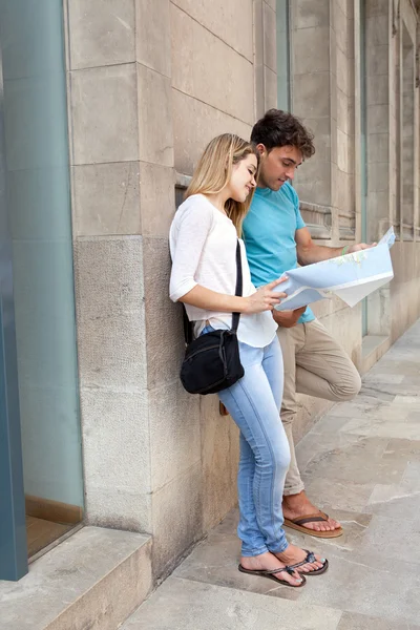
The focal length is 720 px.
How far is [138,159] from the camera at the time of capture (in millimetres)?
3061

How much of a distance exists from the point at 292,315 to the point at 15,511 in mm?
1580

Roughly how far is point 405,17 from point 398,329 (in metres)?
5.64

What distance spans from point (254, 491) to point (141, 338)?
2.81ft

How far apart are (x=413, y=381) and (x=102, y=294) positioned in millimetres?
5588

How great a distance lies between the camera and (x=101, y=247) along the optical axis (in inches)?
124

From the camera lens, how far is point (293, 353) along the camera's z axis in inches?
151

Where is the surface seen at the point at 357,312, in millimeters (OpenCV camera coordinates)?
(1650, -29, 8008)

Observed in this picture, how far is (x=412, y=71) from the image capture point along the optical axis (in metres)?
13.9

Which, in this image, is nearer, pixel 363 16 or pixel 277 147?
pixel 277 147

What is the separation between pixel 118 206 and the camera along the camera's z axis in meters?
3.12

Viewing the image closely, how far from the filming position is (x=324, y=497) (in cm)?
441

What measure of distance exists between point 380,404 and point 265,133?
401 centimetres

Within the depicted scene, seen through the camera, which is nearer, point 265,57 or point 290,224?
point 290,224

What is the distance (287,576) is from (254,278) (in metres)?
1.40

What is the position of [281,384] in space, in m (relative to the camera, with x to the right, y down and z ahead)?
(0.33, 0.32, 3.31)

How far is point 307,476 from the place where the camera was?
4781 millimetres

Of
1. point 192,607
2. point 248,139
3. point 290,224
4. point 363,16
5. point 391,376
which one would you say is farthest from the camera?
point 363,16

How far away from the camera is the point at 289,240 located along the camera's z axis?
12.1 feet

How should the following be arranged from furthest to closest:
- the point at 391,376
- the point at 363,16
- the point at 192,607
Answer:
the point at 363,16, the point at 391,376, the point at 192,607

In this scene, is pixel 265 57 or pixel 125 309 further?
pixel 265 57

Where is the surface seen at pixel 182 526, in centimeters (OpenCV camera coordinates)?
(-14, 104, 352)

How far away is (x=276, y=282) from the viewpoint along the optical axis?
9.43ft
